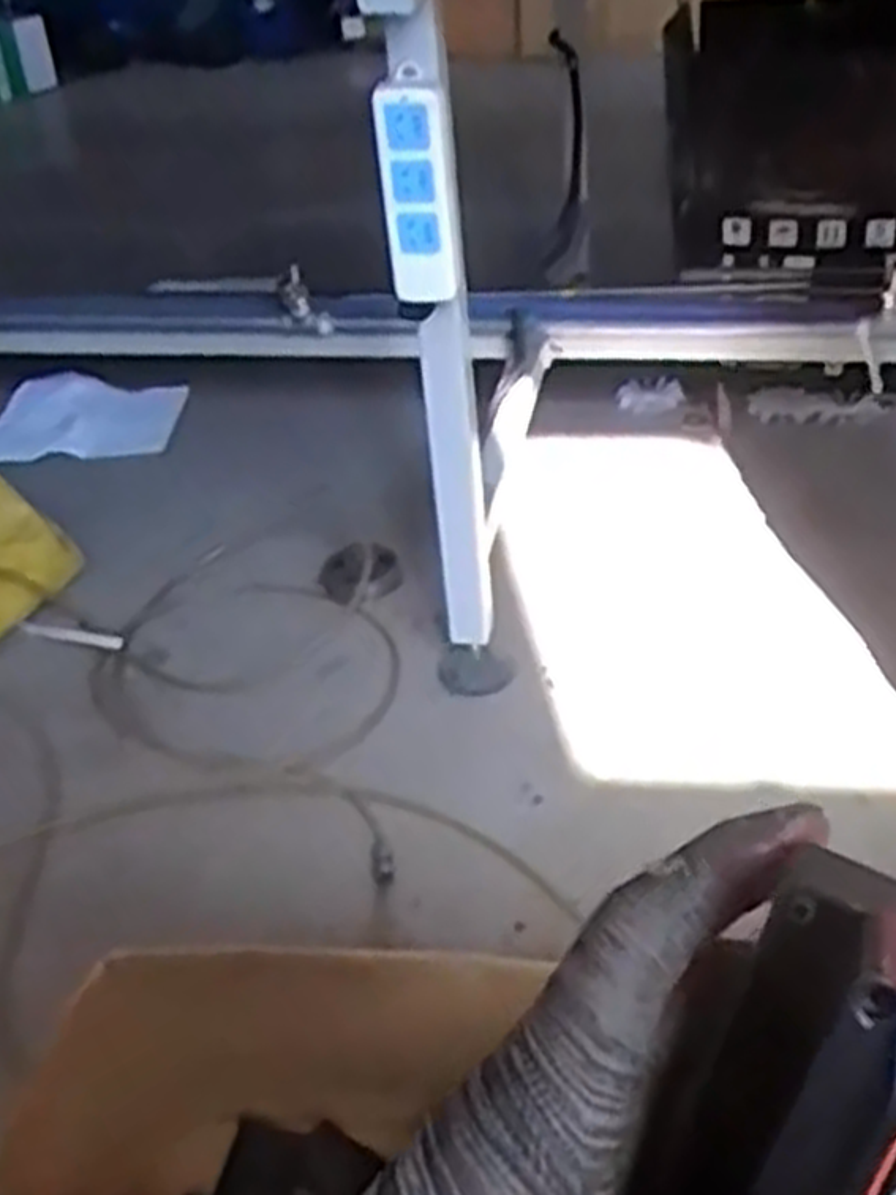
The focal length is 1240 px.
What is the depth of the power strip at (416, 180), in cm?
96.1
